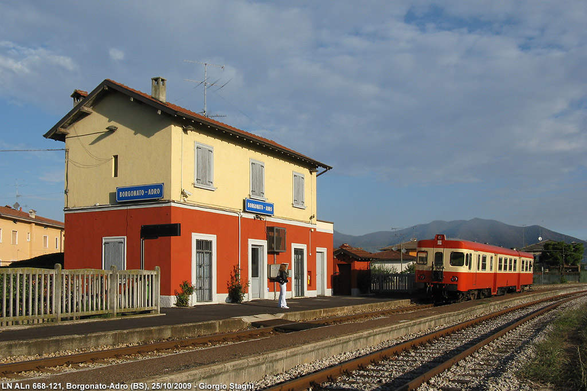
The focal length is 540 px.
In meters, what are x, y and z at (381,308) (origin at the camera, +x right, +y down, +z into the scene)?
(3.37, 4.32, 20.75)

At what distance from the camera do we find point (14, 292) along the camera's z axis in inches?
444

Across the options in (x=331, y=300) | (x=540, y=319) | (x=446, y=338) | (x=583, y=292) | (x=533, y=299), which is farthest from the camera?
(x=583, y=292)

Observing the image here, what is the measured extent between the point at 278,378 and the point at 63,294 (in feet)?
21.7

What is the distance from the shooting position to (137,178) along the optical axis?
61.2ft

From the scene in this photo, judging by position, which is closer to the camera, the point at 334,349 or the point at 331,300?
the point at 334,349

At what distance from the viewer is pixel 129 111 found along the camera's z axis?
63.1 ft

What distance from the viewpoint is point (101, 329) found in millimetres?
10844

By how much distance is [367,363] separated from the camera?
8.88 m

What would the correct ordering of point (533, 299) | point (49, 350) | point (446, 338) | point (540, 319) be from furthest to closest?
point (533, 299)
point (540, 319)
point (446, 338)
point (49, 350)

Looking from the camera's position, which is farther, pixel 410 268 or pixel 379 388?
pixel 410 268

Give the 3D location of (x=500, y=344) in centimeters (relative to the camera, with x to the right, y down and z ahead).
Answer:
(460, 331, 1204)

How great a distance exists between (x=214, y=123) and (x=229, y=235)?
13.6 feet

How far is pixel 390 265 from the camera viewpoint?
218 feet

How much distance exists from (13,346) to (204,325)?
14.6ft

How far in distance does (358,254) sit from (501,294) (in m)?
8.36

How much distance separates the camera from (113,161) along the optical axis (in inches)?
757

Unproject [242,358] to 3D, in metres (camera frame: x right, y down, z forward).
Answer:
(-0.71, 2.26, 7.51)

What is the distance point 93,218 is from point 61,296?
7.28 metres

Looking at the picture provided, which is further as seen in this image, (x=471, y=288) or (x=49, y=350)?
(x=471, y=288)

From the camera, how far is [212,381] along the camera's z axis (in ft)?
22.0

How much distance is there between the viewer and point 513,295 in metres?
31.2

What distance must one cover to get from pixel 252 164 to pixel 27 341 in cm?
1382
